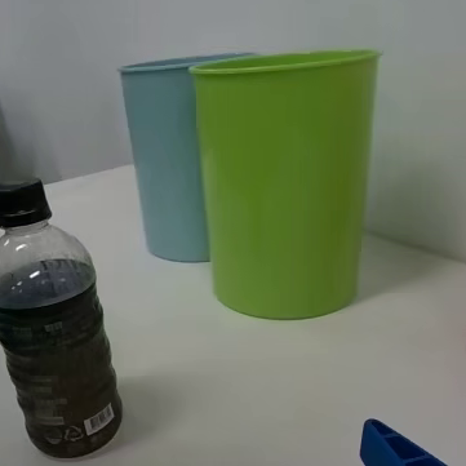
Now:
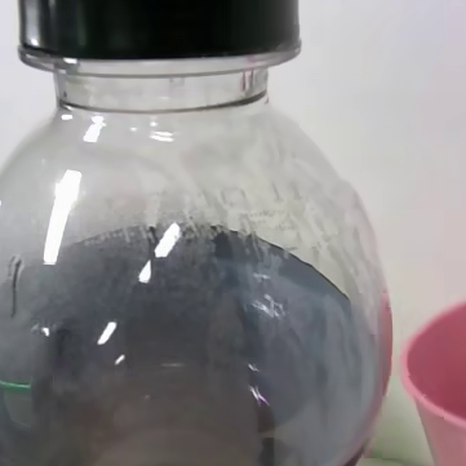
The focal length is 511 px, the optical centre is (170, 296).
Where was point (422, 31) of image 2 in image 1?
out of view
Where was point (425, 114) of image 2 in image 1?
out of view
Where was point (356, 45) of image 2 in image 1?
out of view
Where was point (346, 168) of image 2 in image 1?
out of view
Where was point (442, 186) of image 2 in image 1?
out of view
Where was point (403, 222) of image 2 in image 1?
out of view
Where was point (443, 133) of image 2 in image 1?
out of view
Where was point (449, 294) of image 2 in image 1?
out of view
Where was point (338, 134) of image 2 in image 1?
out of view
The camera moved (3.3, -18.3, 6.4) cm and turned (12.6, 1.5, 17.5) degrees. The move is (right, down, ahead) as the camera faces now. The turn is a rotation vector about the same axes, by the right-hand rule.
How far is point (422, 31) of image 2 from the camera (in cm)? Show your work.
Match in image 1: out of view, so can't triangulate
Estimated depth ≈ 33.8 cm
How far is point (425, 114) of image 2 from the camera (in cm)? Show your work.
Match in image 1: out of view, so can't triangulate
Estimated depth ≈ 36.0 cm
